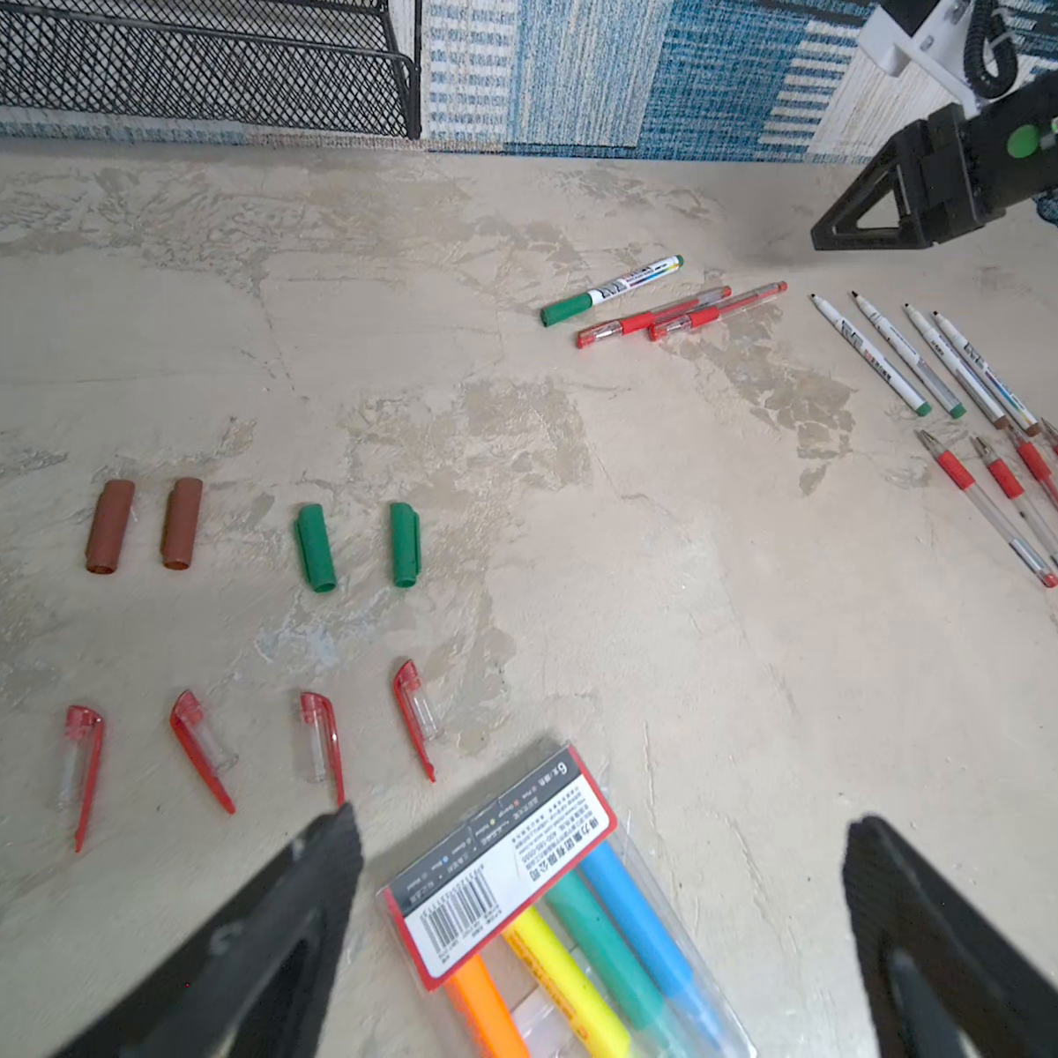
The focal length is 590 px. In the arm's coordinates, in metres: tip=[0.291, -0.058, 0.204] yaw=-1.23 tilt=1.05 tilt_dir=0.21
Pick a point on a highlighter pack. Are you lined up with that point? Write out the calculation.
Highlighter pack: at (537, 923)
Where the gripper would land if lowered vertically: (499, 895)
Error right in the picture ≈ 0.017 m
Error up in the picture ≈ -0.009 m
Picture right, in the arm's axes = (cos(yaw), sin(yaw)) = (cos(-1.23), sin(-1.23)) = (0.334, -0.942)
Picture up, in the arm's axes = (-sin(yaw), cos(yaw)) = (0.942, 0.334)
Move = error right × picture right + error up × picture up = 0.017 × (0.334, -0.942) + (-0.009) × (0.942, 0.334) = (-0.003, -0.019) m
Goal = tip + move = (0.291, -0.058) + (-0.003, -0.019) = (0.288, -0.077) m
Distance to move = √((-0.003)² + (-0.019)²) = 0.019 m
Lined up (within 0.02 m)? 0.019 < 0.02, so yes
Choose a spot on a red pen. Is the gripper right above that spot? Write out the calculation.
Red pen: at (718, 310)
Where the gripper would land if lowered vertically: (499, 895)
Error right in the picture ≈ 0.142 m
Error up in the picture ≈ 0.364 m
Picture right, in the arm's axes = (cos(yaw), sin(yaw)) = (cos(-1.23), sin(-1.23)) = (0.334, -0.942)
Picture up, in the arm's axes = (-sin(yaw), cos(yaw)) = (0.942, 0.334)
Move = error right × picture right + error up × picture up = 0.142 × (0.334, -0.942) + 0.364 × (0.942, 0.334) = (0.390, -0.012) m
Goal = tip + move = (0.291, -0.058) + (0.390, -0.012) = (0.681, -0.070) m
Distance to move = √(0.390² + (-0.012)²) = 0.390 m
Lined up (within 0.02 m)? 0.390 ≥ 0.02, so no
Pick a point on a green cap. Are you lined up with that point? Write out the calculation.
Green cap: at (572, 306)
Where the gripper would land if lowered vertically: (499, 895)
Error right in the picture ≈ 0.025 m
Error up in the picture ≈ 0.333 m
Picture right, in the arm's axes = (cos(yaw), sin(yaw)) = (cos(-1.23), sin(-1.23)) = (0.334, -0.942)
Picture up, in the arm's axes = (-sin(yaw), cos(yaw)) = (0.942, 0.334)
Move = error right × picture right + error up × picture up = 0.025 × (0.334, -0.942) + 0.333 × (0.942, 0.334) = (0.322, 0.088) m
Goal = tip + move = (0.291, -0.058) + (0.322, 0.088) = (0.613, 0.030) m
Distance to move = √(0.322² + 0.088²) = 0.334 m
Lined up (within 0.02 m)? 0.334 ≥ 0.02, so no
